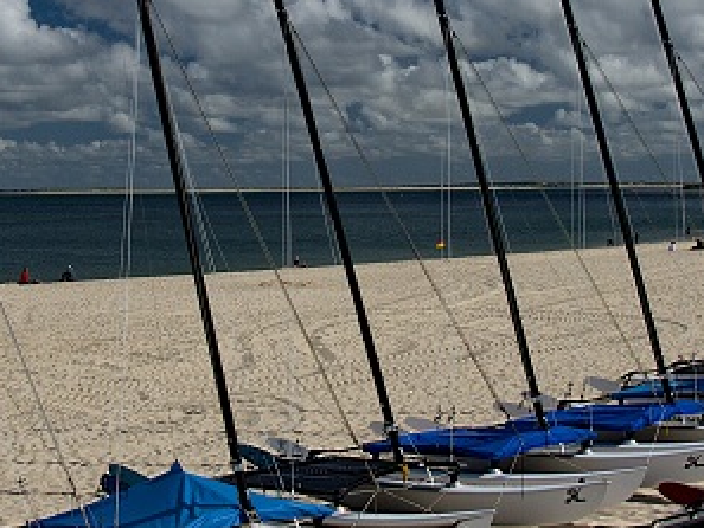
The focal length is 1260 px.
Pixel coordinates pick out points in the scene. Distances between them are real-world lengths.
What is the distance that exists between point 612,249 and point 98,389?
151 feet

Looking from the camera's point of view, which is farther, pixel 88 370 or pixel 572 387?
pixel 88 370

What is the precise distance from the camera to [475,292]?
43396mm

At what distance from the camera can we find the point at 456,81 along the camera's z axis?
63.6 ft

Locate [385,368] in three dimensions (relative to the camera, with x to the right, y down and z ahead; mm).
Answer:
(724, 2221, 26600)

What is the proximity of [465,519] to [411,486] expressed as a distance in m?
1.93

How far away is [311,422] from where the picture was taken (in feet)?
71.9

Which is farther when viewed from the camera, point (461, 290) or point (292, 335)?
point (461, 290)

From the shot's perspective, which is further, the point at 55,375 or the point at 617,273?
the point at 617,273

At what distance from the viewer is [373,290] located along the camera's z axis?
46877 millimetres

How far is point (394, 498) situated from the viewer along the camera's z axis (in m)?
14.0

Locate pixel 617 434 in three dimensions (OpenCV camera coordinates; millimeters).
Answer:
(3522, 2264, 16398)

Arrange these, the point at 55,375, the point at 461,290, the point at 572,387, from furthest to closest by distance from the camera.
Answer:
the point at 461,290
the point at 55,375
the point at 572,387

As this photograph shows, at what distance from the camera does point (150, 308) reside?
41.8 metres

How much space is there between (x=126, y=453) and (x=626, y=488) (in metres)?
8.42

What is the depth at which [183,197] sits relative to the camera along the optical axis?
46.5 feet

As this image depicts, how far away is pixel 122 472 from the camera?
12947mm

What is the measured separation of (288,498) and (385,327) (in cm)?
2022

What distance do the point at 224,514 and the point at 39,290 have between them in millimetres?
41355

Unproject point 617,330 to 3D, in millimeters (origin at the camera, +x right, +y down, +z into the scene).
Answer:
(6496, 1628, 30280)

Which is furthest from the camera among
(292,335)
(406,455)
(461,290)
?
(461,290)

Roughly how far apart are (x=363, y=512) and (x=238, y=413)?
32.4ft

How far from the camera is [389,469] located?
1476 centimetres
